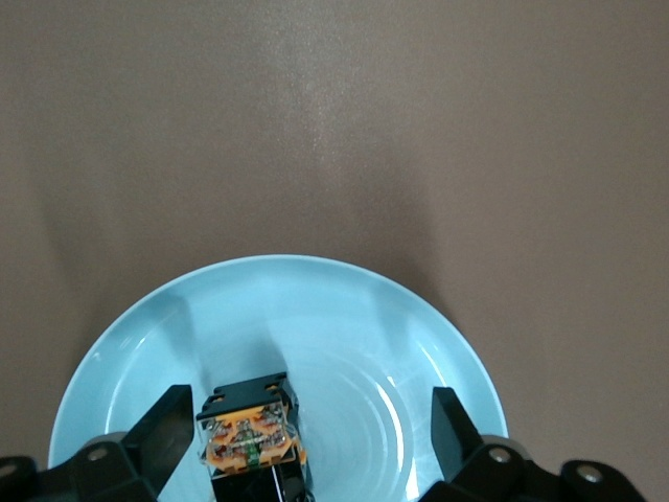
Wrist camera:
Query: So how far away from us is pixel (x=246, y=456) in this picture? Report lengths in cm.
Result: 15.1 cm.
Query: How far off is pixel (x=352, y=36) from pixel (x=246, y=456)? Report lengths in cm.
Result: Around 17.0 cm.
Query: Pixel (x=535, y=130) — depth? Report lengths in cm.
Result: It's 17.2 cm away.
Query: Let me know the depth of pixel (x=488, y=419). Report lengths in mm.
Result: Looks like 169 mm.
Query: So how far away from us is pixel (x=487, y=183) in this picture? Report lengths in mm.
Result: Looks like 173 mm.
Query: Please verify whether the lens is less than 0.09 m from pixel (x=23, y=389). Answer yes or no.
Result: No
